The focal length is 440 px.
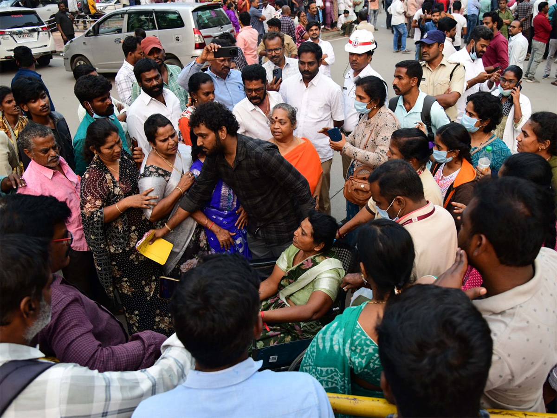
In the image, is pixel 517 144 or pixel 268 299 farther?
pixel 517 144

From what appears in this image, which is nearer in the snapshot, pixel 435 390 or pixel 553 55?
pixel 435 390

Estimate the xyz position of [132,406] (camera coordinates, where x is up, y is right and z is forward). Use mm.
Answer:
(-642, -476, 1421)

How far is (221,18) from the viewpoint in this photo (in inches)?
417

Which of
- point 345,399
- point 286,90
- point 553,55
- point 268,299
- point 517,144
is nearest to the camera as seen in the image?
point 345,399

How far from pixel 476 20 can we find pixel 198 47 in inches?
340

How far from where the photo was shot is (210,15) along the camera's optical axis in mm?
10375

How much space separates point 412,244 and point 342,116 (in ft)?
9.74

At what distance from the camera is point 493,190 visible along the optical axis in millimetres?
1635

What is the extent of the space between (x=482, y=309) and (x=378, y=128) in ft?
7.73

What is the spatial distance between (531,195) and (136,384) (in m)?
1.52

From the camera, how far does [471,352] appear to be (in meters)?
1.13

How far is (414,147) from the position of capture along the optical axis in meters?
3.04

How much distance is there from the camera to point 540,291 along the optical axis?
5.13 feet

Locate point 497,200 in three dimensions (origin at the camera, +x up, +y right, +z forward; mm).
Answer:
(31, 797, 1592)

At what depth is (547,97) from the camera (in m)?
9.52

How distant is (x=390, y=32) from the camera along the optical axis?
57.7 ft

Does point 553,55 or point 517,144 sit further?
point 553,55

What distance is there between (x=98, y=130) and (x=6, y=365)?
2010 millimetres

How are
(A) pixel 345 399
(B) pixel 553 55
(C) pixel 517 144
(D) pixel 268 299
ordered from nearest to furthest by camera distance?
1. (A) pixel 345 399
2. (D) pixel 268 299
3. (C) pixel 517 144
4. (B) pixel 553 55

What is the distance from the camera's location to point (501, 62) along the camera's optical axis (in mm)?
6598

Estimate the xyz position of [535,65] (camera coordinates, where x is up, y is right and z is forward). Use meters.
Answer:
(3.46, 6.21, 10.56)

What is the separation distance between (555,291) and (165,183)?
2.53 metres
